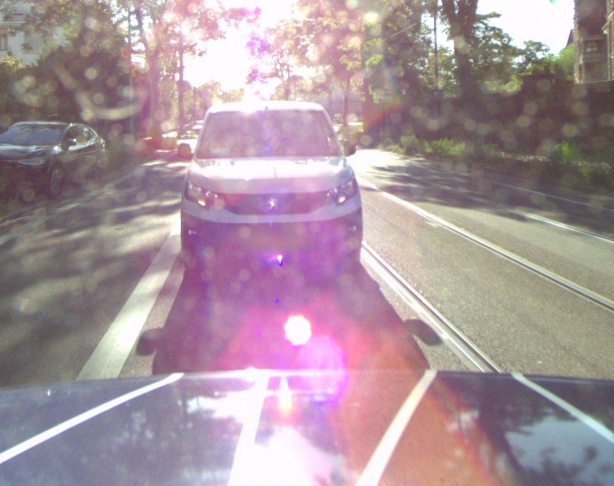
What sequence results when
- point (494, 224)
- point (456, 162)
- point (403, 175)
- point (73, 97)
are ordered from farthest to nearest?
point (73, 97) → point (456, 162) → point (403, 175) → point (494, 224)

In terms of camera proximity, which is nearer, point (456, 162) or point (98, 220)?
point (98, 220)

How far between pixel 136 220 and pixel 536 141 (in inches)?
577

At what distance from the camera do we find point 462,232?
24.4 feet

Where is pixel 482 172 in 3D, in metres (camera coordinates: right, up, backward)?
(4.86, 2.04, -14.24)

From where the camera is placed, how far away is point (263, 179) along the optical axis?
4.76 metres

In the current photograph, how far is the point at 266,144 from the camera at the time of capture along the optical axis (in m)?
6.54

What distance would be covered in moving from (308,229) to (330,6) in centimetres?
2294

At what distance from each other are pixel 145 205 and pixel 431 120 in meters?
20.6

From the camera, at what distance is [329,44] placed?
3982 centimetres

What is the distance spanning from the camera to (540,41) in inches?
2881

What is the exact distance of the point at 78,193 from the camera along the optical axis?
38.1 feet

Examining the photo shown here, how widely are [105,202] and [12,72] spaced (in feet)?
48.7

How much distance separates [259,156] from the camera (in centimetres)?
654

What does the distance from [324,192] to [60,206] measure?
24.8 ft

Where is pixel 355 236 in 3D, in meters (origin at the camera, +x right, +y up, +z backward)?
(0.41, 0.08, -4.63)

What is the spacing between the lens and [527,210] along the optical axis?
30.6ft

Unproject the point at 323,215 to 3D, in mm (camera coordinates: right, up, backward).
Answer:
(132, 273, -4696)

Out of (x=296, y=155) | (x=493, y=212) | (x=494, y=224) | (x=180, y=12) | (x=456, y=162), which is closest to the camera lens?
(x=296, y=155)

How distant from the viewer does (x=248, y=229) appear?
14.1 ft

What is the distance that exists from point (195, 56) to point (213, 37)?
438cm

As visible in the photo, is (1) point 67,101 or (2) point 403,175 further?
(1) point 67,101

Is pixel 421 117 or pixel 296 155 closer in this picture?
pixel 296 155
